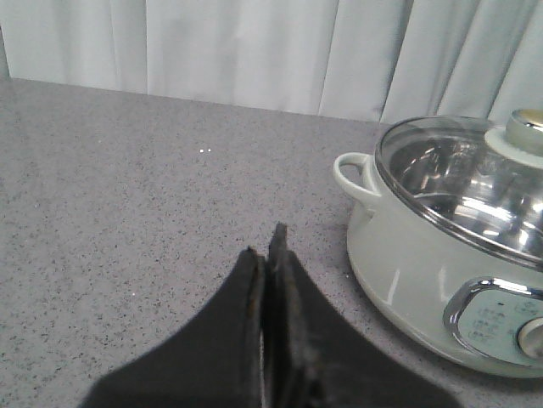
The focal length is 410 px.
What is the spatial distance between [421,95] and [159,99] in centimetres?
47.0

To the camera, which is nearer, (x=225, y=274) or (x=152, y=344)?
(x=152, y=344)

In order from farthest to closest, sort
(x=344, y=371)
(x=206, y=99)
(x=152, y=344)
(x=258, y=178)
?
(x=206, y=99) > (x=258, y=178) > (x=152, y=344) > (x=344, y=371)

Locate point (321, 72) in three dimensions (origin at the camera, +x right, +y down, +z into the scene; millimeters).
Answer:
(85, -196, 727)

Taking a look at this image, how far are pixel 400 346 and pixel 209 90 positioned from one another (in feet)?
1.81

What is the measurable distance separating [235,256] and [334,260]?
0.11 m

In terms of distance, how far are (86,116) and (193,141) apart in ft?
0.61

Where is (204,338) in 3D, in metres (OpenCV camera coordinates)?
(-0.012, 0.026, 0.072)

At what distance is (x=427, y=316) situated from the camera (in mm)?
330

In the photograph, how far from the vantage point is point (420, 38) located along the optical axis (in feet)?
2.22

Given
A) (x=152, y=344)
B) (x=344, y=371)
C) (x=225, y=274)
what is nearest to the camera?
(x=344, y=371)

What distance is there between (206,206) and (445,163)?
28.0 cm

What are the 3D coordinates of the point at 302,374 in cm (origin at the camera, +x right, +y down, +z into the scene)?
(0.5, 2.9, 6.5)

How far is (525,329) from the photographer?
0.943ft

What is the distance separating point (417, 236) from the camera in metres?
0.32

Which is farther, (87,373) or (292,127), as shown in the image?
(292,127)

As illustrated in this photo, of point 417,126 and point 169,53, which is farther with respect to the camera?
point 169,53

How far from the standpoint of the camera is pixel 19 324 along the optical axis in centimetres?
35.1

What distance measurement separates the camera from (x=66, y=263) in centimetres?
41.3

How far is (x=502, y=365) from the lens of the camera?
31.7 centimetres

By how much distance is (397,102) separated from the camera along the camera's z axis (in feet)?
2.45

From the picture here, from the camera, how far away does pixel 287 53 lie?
2.353 ft

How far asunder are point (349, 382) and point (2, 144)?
65.2 cm
